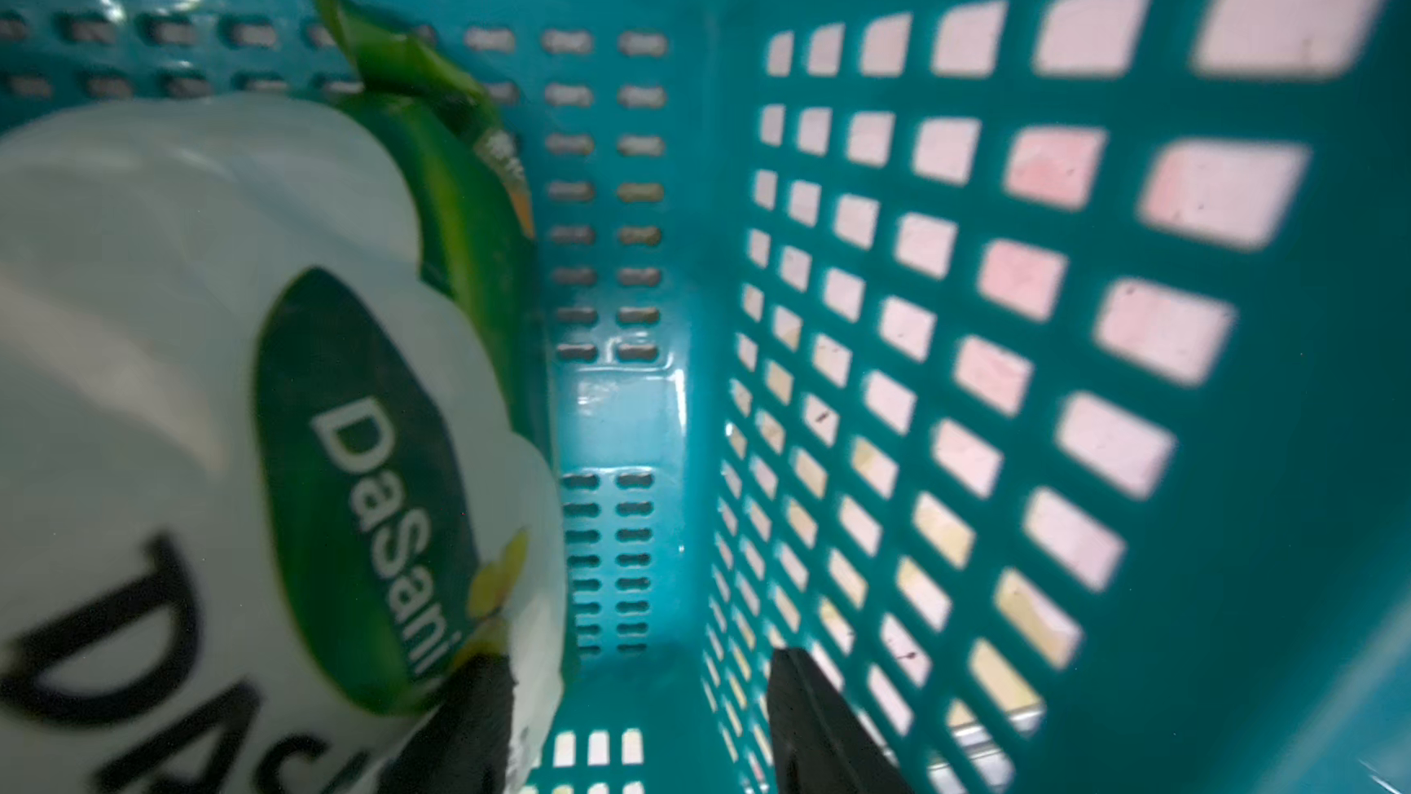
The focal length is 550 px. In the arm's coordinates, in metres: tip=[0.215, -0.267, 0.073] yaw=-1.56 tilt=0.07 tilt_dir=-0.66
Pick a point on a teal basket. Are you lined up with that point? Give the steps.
Teal basket: pixel (630, 412)
Going straight down, the gripper lands at: (628, 410)
Error right in the picture ≈ 0.001 m
Error up in the picture ≈ -0.001 m
Picture right, in the arm's axes = (cos(yaw), sin(yaw)) = (cos(-1.56), sin(-1.56)) = (0.011, -1.000)
Picture up, in the arm's axes = (-sin(yaw), cos(yaw)) = (1.000, 0.011)
Move = error right * picture right + error up * picture up = 0.001 * (0.011, -1.000) + (-0.001) * (1.000, 0.011) = (-0.001, -0.001) m
Goal = tip + move = (0.215, -0.267) + (-0.001, -0.001) = (0.214, -0.268) m
Length of the move = sqrt((-0.001)^2 + (-0.001)^2) = 0.001 m
Lined up (within 0.02 m)? 0.001 < 0.02, so yes
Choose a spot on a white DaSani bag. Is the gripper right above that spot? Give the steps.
White DaSani bag: pixel (121, 405)
Going straight down, the gripper lands at: (628, 410)
Error right in the picture ≈ -0.048 m
Error up in the picture ≈ 0.062 m
Picture right, in the arm's axes = (cos(yaw), sin(yaw)) = (cos(-1.56), sin(-1.56)) = (0.011, -1.000)
Picture up, in the arm's axes = (-sin(yaw), cos(yaw)) = (1.000, 0.011)
Move = error right * picture right + error up * picture up = -0.048 * (0.011, -1.000) + 0.062 * (1.000, 0.011) = (0.061, 0.049) m
Goal = tip + move = (0.215, -0.267) + (0.061, 0.049) = (0.276, -0.218) m
Length of the move = sqrt(0.061^2 + 0.049^2) = 0.078 m
Lined up (within 0.02 m)? 0.078 >= 0.02, so no
